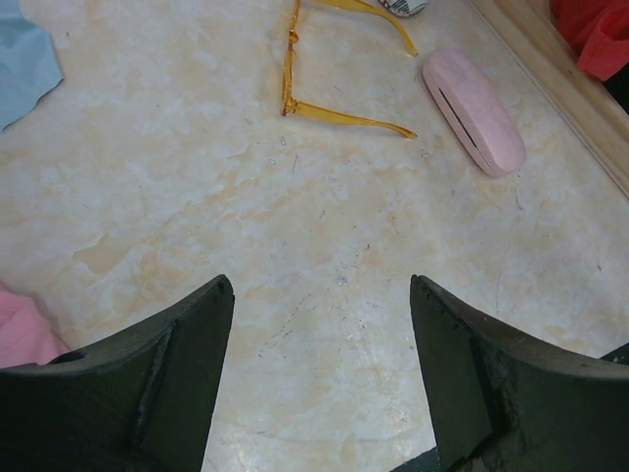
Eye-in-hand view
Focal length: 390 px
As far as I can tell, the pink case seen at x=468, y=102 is 40 centimeters from the camera.
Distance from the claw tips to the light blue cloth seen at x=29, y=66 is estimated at 35 centimeters.
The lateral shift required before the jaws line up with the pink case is 15 centimeters right.
